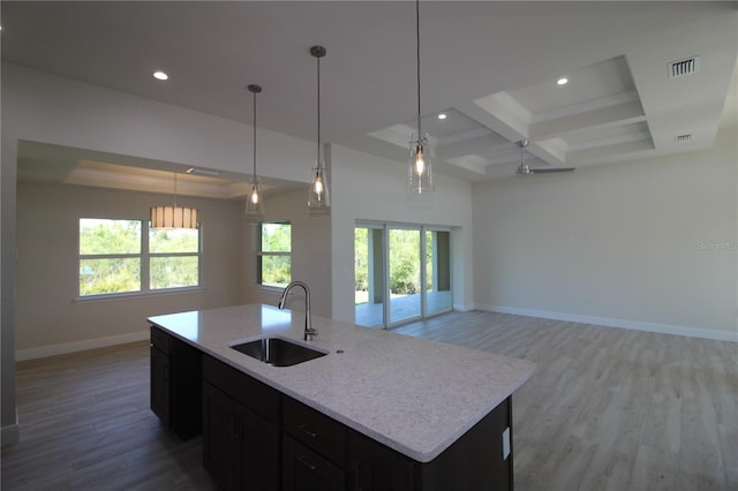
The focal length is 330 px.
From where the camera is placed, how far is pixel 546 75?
116 inches

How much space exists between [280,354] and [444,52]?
2.58 metres

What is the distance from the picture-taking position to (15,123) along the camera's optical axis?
2.67m

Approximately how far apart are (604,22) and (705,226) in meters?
4.91

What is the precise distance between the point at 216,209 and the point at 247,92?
3835 mm

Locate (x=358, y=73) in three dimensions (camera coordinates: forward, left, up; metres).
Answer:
(2.88, 0.09, 1.49)

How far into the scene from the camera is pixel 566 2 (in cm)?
208

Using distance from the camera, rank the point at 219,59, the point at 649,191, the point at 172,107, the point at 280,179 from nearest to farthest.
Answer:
1. the point at 219,59
2. the point at 172,107
3. the point at 280,179
4. the point at 649,191

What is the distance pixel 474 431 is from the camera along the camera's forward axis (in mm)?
1368

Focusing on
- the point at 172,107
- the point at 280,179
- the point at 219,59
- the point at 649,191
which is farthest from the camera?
the point at 649,191

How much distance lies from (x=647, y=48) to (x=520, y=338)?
4.11 metres

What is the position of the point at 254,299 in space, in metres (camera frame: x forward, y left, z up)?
(6.43, 2.22, -1.04)

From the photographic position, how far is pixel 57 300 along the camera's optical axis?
15.9ft

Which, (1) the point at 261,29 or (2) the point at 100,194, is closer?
(1) the point at 261,29

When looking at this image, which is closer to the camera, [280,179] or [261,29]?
[261,29]

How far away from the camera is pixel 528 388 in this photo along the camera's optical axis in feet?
11.5

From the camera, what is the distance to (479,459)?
4.52 feet

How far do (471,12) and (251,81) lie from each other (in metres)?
1.92

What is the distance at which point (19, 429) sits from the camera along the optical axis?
2764mm

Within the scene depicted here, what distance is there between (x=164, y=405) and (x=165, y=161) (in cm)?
234

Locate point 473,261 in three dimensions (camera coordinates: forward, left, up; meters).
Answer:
(7.83, -2.45, -0.37)

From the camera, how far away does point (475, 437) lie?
137 cm

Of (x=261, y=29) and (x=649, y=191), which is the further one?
(x=649, y=191)
